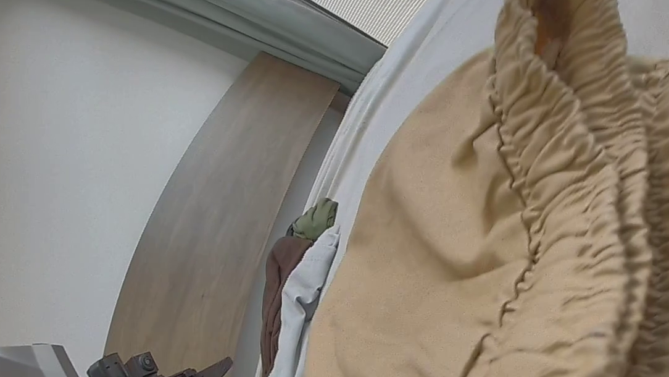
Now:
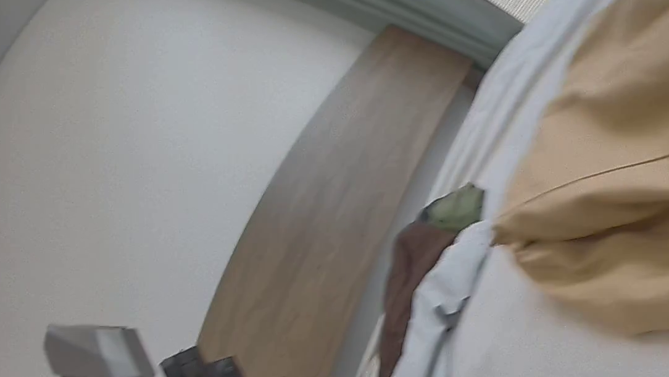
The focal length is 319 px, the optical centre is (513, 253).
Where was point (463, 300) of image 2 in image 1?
[317, 290]
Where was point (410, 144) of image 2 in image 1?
[281, 169]
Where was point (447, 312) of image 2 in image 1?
[306, 302]
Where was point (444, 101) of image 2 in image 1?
[312, 126]
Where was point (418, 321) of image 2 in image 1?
[285, 314]
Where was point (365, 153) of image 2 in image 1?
[239, 181]
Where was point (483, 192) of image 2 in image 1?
[335, 204]
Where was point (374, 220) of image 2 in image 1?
[252, 245]
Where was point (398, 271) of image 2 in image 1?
[271, 282]
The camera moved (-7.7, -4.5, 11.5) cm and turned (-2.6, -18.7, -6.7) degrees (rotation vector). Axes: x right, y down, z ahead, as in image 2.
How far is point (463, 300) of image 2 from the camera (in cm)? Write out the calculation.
Same point in image 1: (317, 290)
Lens distortion: too large to triangulate
Estimated depth ~ 36.4 cm
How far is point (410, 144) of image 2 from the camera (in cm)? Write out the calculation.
Same point in image 1: (281, 169)
Lens distortion: too large to triangulate
Estimated depth ~ 102.4 cm
